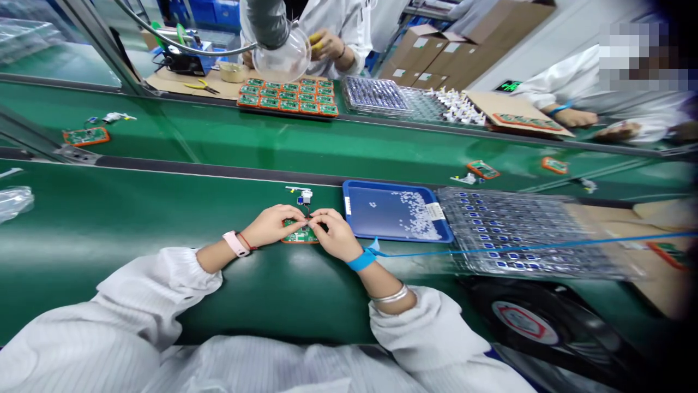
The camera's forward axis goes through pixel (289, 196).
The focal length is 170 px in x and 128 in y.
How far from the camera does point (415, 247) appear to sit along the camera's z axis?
1.129ft

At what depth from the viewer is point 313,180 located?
40.5 cm

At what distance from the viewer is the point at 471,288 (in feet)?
0.996

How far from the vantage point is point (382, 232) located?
13.82 inches

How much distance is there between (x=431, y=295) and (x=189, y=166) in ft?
1.762

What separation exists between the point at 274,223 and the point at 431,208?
369 mm

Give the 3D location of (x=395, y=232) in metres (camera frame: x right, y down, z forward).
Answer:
(0.222, 0.100, 0.355)

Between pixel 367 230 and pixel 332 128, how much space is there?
1.494 ft

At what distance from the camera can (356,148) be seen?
51.8 cm

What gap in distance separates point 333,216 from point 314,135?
46.1cm

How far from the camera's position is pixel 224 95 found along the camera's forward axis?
54.1 cm

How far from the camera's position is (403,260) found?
1.108 feet

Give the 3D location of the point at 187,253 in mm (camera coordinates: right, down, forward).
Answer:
(-146, 109, 243)

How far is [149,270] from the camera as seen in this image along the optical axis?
0.225 m

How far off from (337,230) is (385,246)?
142 mm

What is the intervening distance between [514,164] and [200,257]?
10.360ft

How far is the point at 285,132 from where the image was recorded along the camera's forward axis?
71.5 centimetres

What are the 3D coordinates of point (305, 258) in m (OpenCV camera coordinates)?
(0.030, 0.151, 0.310)
